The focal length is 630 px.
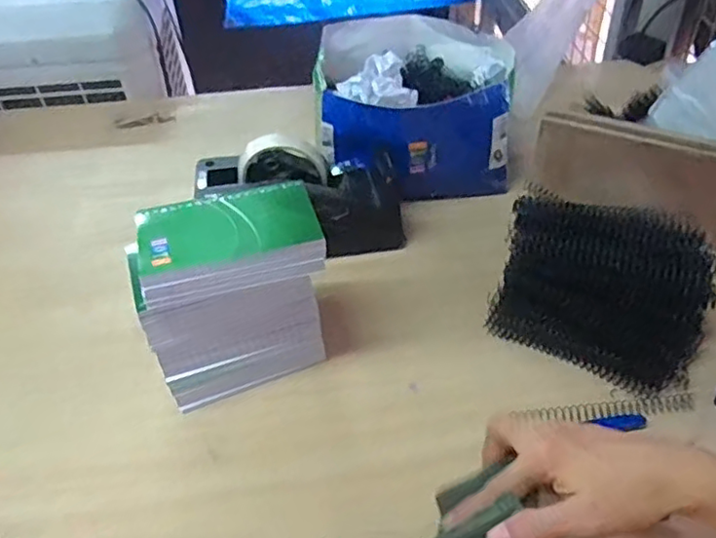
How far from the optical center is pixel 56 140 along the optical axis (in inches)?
34.54

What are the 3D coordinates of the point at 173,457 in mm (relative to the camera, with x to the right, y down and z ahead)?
(-149, 153, 507)

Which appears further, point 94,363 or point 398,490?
point 94,363

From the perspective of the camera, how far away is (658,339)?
52.2cm

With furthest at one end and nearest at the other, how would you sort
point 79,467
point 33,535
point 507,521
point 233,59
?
point 233,59 → point 79,467 → point 33,535 → point 507,521

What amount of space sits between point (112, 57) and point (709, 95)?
80.7 centimetres

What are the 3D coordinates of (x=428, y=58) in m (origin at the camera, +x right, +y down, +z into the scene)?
(0.093, -0.277, 0.835)

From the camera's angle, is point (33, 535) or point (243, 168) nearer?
point (33, 535)

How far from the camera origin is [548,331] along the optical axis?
1.849 ft

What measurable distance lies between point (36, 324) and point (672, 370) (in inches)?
23.78

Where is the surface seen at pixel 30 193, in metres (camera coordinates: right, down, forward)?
(-0.406, -0.093, 0.795)

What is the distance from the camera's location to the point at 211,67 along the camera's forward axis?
7.951 feet

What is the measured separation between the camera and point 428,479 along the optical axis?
0.47 meters

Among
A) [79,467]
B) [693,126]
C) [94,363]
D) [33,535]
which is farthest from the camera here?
[693,126]

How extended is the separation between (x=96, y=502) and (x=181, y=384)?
10.6cm

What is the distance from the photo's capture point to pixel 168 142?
88.8 cm

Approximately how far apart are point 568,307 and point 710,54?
405mm

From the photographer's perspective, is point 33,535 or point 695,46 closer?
point 33,535

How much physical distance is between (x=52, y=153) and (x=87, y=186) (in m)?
0.10

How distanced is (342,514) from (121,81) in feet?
2.50

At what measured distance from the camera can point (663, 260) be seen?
520 mm

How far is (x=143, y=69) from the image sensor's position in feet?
3.18

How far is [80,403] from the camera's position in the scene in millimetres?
571
